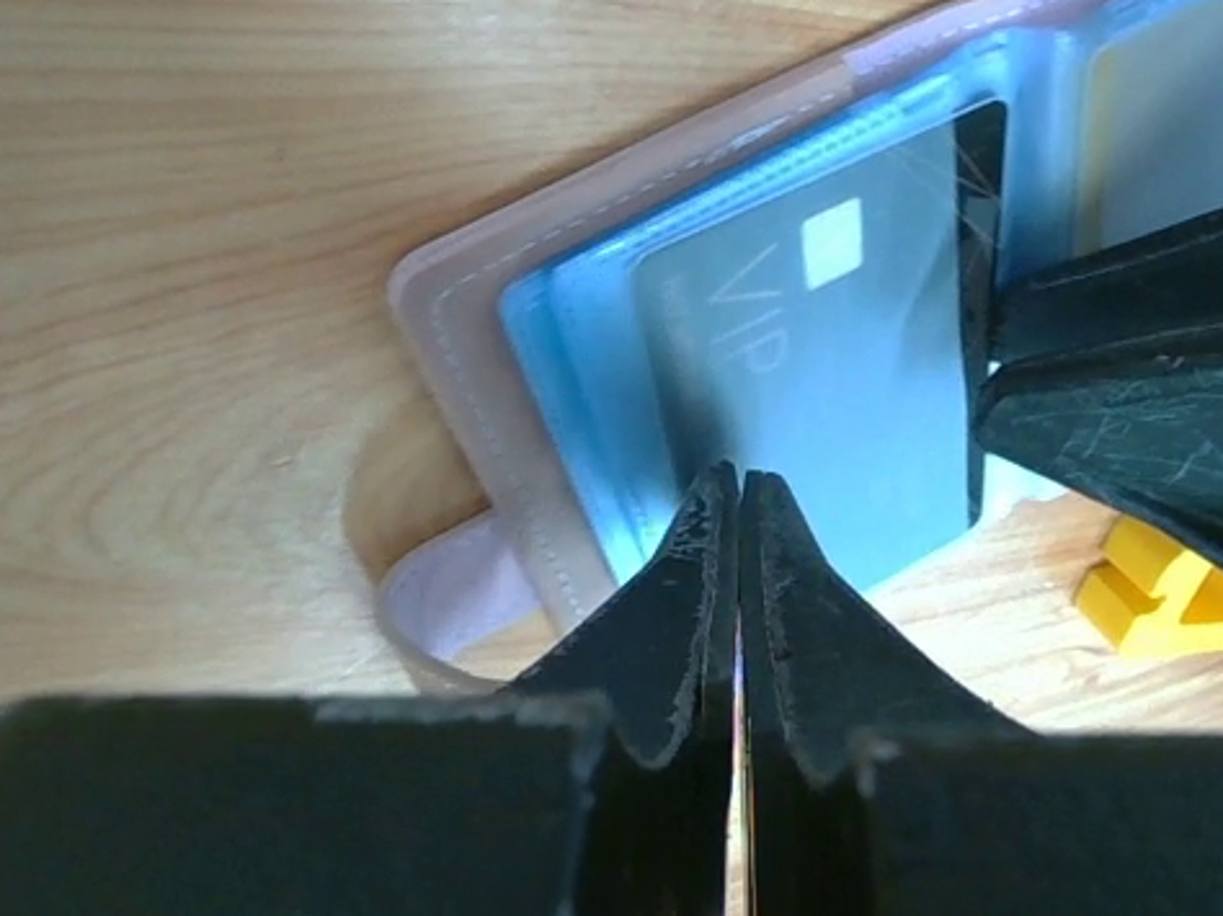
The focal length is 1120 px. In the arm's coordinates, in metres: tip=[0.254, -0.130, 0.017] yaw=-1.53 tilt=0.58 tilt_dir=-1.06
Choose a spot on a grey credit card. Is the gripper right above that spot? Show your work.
Grey credit card: pixel (816, 303)
Where the gripper would land: (696, 442)
Error right in the image ≈ 0.012 m
Error up in the image ≈ 0.026 m
Image right, in the arm's axes = (cos(yaw), sin(yaw)) = (cos(-1.53), sin(-1.53)) = (0.041, -0.999)
Image up, in the arm's axes = (-sin(yaw), cos(yaw)) = (0.999, 0.041)
Move = error right × image right + error up × image up = 0.012 × (0.041, -0.999) + 0.026 × (0.999, 0.041) = (0.026, -0.011) m
New position = tip + move = (0.254, -0.130) + (0.026, -0.011) = (0.280, -0.141) m
Distance to move = √(0.026² + (-0.011)²) = 0.028 m
Lined up (within 0.02 m)? 0.028 ≥ 0.02, so no
